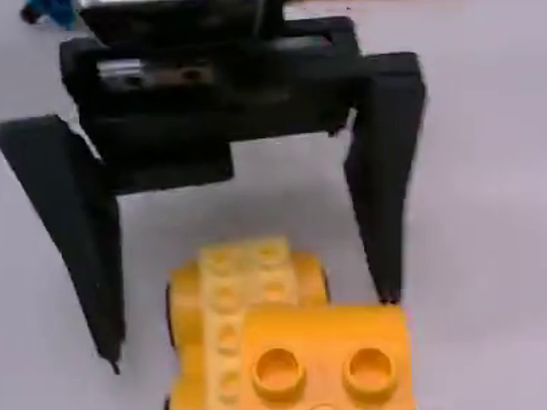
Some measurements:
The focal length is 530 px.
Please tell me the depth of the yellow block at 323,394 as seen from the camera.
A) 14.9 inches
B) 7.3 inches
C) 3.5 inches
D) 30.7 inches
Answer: C
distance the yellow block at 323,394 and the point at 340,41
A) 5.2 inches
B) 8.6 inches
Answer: A
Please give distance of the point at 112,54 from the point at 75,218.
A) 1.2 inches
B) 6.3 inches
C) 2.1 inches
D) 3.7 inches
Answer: C
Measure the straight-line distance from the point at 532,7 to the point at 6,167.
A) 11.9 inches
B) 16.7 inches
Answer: B
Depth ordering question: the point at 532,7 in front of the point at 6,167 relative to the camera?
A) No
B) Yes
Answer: A
